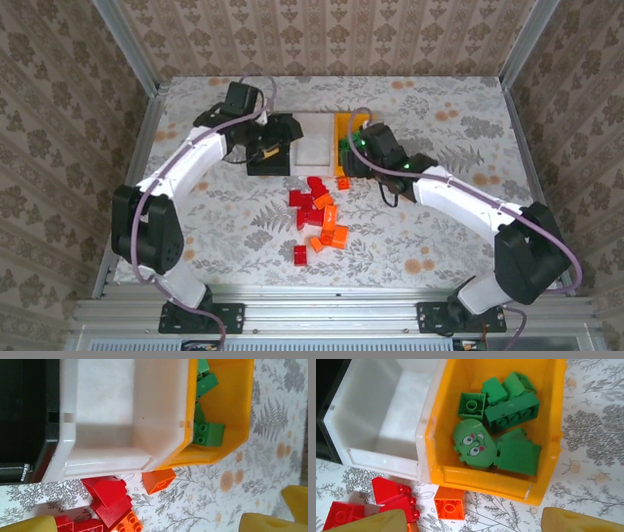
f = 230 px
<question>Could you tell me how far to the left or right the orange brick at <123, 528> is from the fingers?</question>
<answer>left: 3 centimetres</answer>
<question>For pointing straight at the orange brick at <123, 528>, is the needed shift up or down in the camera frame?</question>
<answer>down</answer>
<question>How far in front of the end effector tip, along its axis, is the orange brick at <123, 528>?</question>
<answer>about 12 centimetres</answer>
